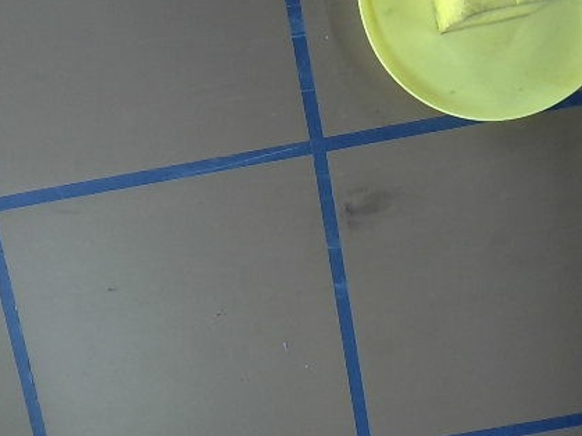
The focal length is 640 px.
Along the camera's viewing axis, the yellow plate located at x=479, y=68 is 45.7 cm out.
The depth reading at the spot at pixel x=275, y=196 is 46.6 cm.
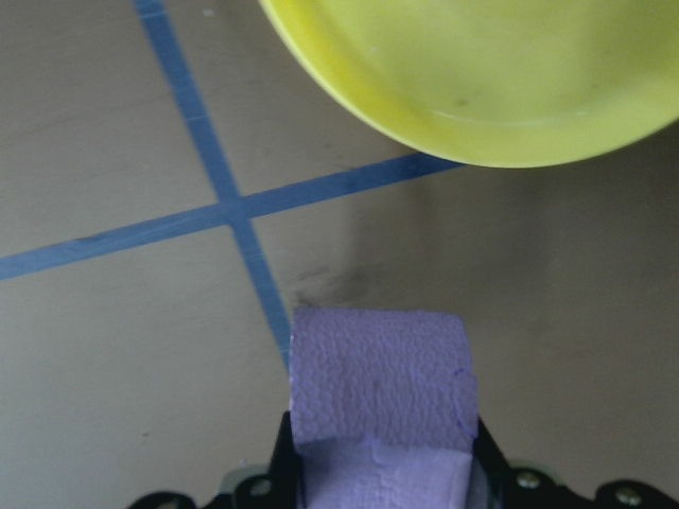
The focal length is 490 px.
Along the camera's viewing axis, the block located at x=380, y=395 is 13.5 cm out.
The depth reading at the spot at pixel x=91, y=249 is 21.8 cm.
